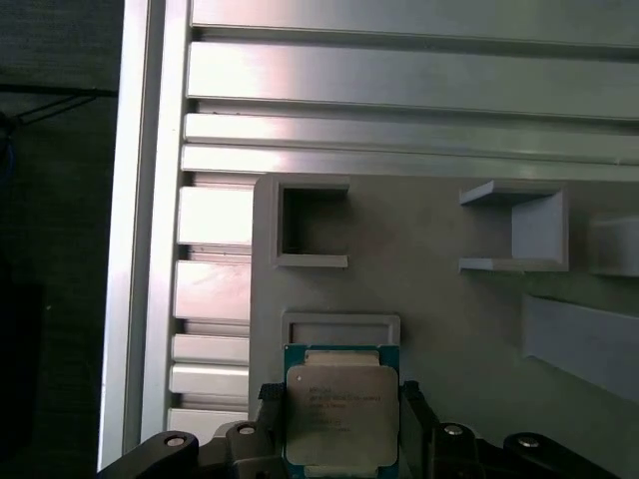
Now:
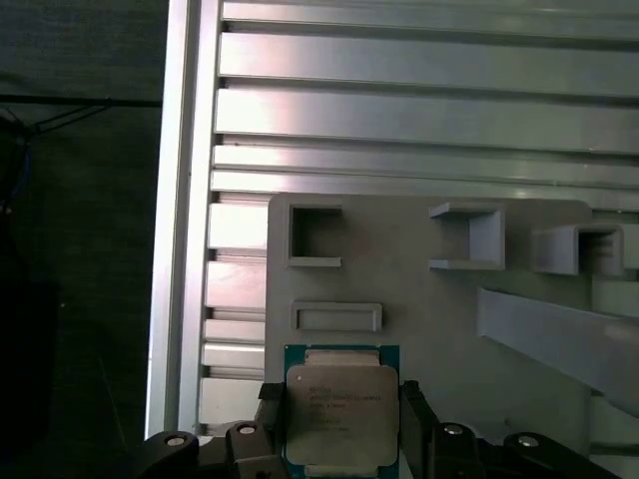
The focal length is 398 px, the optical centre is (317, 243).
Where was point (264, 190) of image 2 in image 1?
[247, 169]
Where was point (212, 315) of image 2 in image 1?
[183, 329]
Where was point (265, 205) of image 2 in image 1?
[249, 188]
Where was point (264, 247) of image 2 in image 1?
[248, 243]
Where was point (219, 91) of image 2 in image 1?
[192, 44]
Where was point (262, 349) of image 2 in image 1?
[244, 371]
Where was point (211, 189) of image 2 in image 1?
[181, 168]
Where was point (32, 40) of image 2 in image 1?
[15, 27]
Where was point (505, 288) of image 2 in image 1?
[556, 295]
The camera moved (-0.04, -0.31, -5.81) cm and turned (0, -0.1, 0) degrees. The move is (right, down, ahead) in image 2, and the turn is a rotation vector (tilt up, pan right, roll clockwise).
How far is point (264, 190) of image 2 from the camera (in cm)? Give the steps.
Match in image 1: (247, 169)
Lens distortion: small
With the camera's turn undone = (247, 169) rotated by (0, 0.1, 0) degrees = (248, 169)
Shift in y = 169 - 190 = -21 px
Pixels from centre = 169 - 243 = -74 px
Depth = (focal length · move down - pixels from centre · move ahead) / shift = (398 · (-0.31) - (-74) · (-5.81)) / (-21) = (-123.38 - 429.94) / (-21) = -553.32 / (-21) = 26.3 cm
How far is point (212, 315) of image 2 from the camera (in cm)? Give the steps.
Match in image 1: (183, 329)
Lens distortion: small
With the camera's turn undone = (183, 329) rotated by (0, 0.1, 0) degrees = (184, 329)
Shift in x = 184 - 212 = -28 px
Pixels from centre = 184 - 317 = -133 px
Depth = (focal length · move right - pixels from centre · move ahead) / shift = (398 · (-0.04) - (-133) · (-5.81)) / (-28) = (-15.92 - 772.73) / (-28) = -788.65 / (-28) = 28.2 cm
